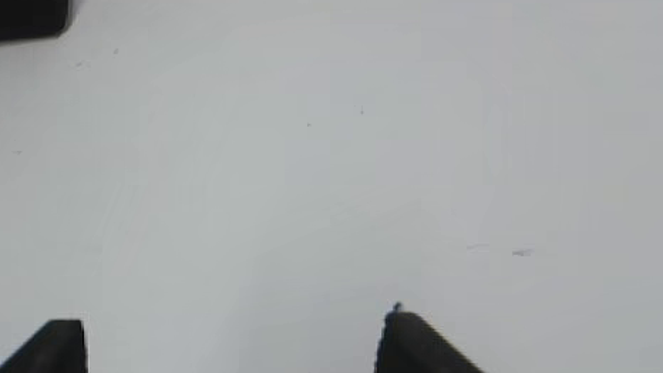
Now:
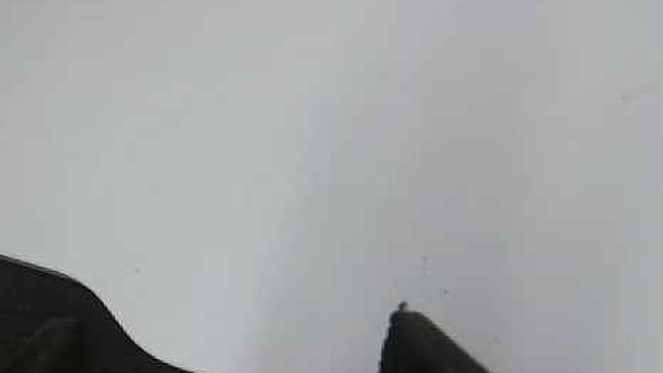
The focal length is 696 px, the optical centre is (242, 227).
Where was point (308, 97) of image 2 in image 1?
[210, 234]
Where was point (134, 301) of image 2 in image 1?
out of view
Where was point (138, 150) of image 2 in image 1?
[55, 273]
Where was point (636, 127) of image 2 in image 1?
[476, 267]
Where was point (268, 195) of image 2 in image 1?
[173, 315]
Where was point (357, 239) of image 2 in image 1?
[253, 355]
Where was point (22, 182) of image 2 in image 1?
out of view
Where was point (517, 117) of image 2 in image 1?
[382, 256]
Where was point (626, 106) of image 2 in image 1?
[466, 250]
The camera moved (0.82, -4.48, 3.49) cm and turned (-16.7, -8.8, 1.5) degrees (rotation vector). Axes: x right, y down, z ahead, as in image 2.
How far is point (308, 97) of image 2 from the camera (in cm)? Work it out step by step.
In image 1: (210, 234)
Lens distortion: small
With the camera's turn undone = (210, 234) rotated by (16.7, 8.8, -1.5) degrees = (316, 24)
Disparity in y = 24 - 97 = -73 px
Pixels from centre = 24 - 227 = -203 px
Depth = (focal length * move down - pixels from centre * move ahead) / disparity = (696 * (-4.48) - (-203) * 3.49) / (-73) = (-3118.08 - (-708.47)) / (-73) = -2409.61 / (-73) = 33.0 cm
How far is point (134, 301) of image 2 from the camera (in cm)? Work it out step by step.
In image 1: out of view, so can't triangulate
Depth by eye: about 31.6 cm
